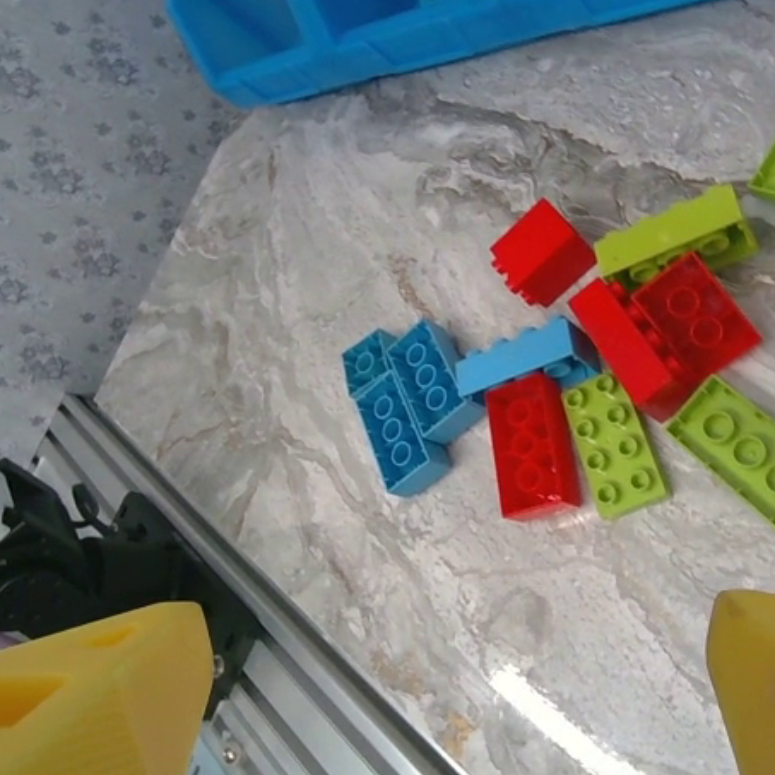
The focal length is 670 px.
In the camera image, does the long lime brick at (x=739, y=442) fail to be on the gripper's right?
no
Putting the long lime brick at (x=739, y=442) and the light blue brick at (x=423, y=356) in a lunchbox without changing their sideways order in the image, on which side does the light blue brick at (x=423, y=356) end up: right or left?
left
